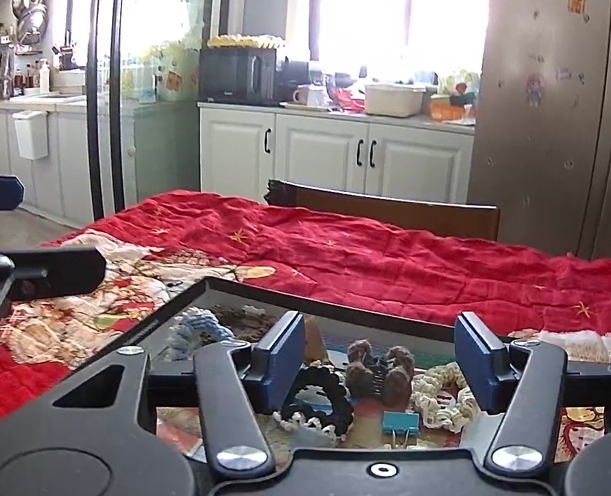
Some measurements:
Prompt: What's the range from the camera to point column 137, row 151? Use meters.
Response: Depth: 2.22 m.

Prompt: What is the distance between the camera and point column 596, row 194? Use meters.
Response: 1.25 m or so.

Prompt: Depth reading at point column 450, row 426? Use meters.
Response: About 0.31 m from the camera.

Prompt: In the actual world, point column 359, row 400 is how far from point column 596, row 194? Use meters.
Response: Around 1.27 m.

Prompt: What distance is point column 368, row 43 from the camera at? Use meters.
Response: I'd say 2.25 m.

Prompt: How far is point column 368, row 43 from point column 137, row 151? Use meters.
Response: roughly 1.30 m

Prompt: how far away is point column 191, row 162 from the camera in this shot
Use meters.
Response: The camera is 2.50 m from point column 191, row 162.

